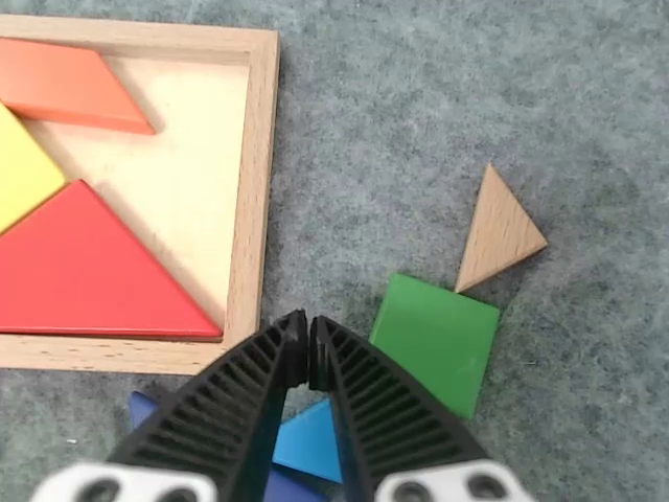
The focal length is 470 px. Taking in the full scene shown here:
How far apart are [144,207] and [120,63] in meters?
0.06

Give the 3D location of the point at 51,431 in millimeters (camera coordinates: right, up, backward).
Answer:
(-86, -57, -148)

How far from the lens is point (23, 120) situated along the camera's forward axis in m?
0.17

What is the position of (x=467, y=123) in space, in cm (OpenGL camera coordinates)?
(5.2, 4.6, -17.7)

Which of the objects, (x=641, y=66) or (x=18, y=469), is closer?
(x=18, y=469)

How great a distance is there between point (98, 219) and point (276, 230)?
57 mm

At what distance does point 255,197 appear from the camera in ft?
0.53

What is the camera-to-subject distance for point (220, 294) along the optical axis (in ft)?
0.51

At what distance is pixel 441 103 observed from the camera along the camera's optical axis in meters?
0.18

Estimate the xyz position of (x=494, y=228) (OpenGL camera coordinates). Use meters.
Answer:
(0.056, 0.006, -0.161)

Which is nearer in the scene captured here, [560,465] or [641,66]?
[560,465]

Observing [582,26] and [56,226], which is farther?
[582,26]

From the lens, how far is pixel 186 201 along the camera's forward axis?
16.4 centimetres

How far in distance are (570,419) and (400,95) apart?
126 millimetres

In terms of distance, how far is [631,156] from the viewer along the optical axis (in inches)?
6.85

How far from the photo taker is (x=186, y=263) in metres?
0.16

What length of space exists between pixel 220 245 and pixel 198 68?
2.71 inches

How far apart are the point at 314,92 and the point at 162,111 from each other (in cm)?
5.6

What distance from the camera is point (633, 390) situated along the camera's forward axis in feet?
0.50

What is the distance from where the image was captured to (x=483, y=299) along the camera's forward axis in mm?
160

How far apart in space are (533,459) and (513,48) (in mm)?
148
